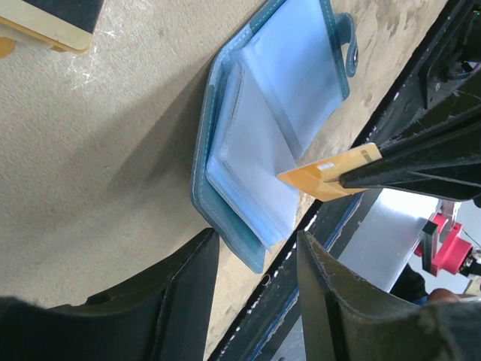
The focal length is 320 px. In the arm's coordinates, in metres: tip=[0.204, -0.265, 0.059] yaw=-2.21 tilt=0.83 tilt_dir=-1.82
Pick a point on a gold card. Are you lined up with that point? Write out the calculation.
Gold card: pixel (314, 177)
Where the gripper would land if lowered straight down: (236, 222)
Error right in the picture ≈ 0.054 m
Error up in the picture ≈ 0.006 m
Picture right, in the arm's axes = (cos(yaw), sin(yaw)) = (cos(-2.21), sin(-2.21)) = (-0.597, -0.803)
Picture up, in the arm's axes = (-sin(yaw), cos(yaw)) = (0.803, -0.597)
Move = error right × picture right + error up × picture up = 0.054 × (-0.597, -0.803) + 0.006 × (0.803, -0.597) = (-0.027, -0.047) m
Target = tip + move = (0.204, -0.265) + (-0.027, -0.047) = (0.177, -0.312) m
Length of the move = √((-0.027)² + (-0.047)²) = 0.054 m
Lined up (within 0.02 m)? 0.054 ≥ 0.02, so no
